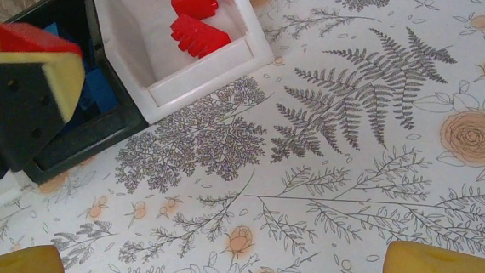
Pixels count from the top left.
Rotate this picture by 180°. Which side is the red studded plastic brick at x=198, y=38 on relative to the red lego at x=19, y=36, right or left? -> Left.
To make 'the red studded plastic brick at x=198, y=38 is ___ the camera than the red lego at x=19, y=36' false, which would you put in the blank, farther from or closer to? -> Closer to.
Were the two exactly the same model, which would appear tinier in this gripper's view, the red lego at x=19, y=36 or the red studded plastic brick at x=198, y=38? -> The red studded plastic brick.
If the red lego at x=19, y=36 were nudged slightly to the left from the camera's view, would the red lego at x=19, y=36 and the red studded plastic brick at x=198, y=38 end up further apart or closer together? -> Further apart.
